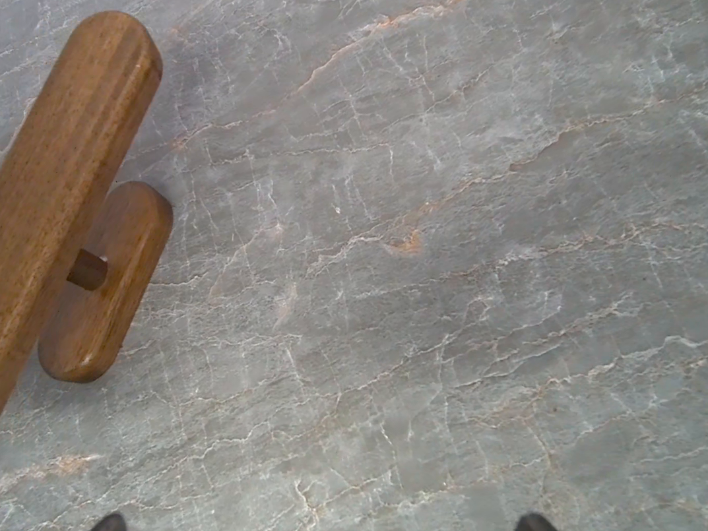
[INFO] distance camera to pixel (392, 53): 29.8 centimetres
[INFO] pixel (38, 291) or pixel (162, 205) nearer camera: pixel (38, 291)
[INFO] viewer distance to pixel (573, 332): 22.4 centimetres
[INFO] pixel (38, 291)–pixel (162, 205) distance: 10.6 centimetres
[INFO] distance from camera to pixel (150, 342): 26.7 centimetres
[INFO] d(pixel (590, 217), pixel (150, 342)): 25.9 centimetres
